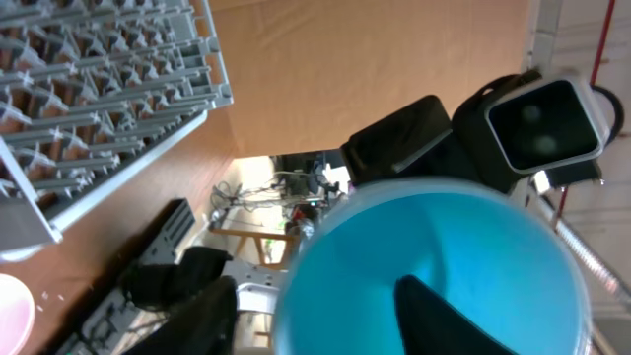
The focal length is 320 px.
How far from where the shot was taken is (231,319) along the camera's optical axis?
0.288ft

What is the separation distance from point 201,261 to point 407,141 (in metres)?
0.375

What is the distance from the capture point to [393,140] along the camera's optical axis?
184mm

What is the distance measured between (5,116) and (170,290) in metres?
0.269

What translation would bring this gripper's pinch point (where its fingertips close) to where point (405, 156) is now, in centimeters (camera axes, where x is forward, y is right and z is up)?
(8.1, 4.9, 4.5)

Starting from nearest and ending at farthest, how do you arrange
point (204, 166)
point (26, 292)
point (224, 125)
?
point (26, 292), point (204, 166), point (224, 125)

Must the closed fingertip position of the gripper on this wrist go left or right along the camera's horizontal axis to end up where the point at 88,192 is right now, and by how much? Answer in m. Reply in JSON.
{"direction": "left", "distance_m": 0.297}

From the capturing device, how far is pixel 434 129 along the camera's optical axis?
0.596 ft

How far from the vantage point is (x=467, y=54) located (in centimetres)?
76.7

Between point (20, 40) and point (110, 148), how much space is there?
0.491 feet

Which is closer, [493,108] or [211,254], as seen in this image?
[493,108]

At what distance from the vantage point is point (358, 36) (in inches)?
30.66

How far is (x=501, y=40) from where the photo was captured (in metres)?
0.743

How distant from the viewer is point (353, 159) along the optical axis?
191 mm

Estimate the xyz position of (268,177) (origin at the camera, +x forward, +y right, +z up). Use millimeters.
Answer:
(3074, -472, 7)

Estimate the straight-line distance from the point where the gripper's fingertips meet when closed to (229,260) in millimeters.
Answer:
409

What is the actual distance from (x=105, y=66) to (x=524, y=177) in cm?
54.0

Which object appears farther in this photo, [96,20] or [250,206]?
[250,206]

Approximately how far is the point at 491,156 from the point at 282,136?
0.796m

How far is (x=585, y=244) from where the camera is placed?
2934mm

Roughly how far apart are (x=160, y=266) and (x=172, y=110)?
296 millimetres

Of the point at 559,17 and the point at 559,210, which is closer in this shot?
the point at 559,17

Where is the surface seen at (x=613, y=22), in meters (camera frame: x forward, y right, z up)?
(2.497, 2.321, 1.221)

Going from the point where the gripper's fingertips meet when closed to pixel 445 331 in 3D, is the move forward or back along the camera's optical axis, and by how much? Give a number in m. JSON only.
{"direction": "back", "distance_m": 0.032}

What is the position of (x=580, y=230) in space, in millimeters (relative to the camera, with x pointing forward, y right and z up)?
(3147, 2605, -522)

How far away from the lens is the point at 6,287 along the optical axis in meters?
0.262

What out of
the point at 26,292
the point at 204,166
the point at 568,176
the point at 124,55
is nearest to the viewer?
the point at 568,176
